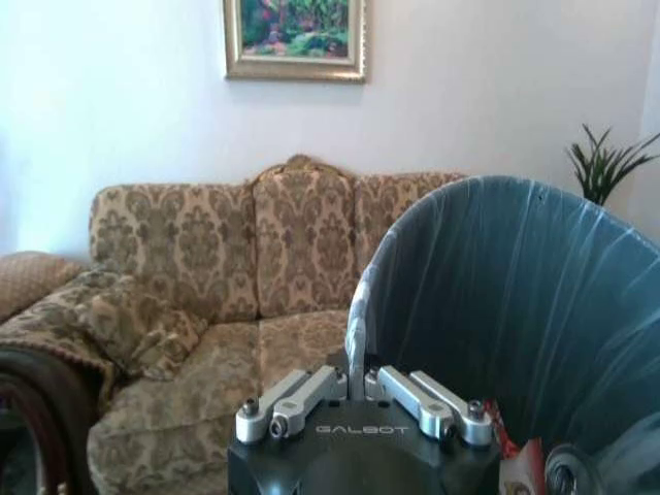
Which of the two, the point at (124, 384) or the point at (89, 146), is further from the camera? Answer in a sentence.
Seen from the camera, of the point at (124, 384) and the point at (89, 146) the further one is the point at (89, 146).
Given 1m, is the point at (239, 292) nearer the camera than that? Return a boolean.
False
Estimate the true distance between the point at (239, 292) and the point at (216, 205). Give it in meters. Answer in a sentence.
Going straight from the point at (239, 292) to the point at (216, 205) covers 0.34m.
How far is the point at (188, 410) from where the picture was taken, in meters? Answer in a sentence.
Judging by eye, the point at (188, 410) is 1.11m from the camera.
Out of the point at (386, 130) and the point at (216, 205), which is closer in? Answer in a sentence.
Weighing the point at (386, 130) against the point at (216, 205) for camera distance, the nearer is the point at (216, 205).
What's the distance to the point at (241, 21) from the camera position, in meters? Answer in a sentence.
The distance between the lens and the point at (241, 21) is 1.82m.
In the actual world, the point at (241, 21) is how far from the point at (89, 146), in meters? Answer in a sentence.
The segment joining the point at (241, 21) and the point at (89, 146) has a length of 0.95m.
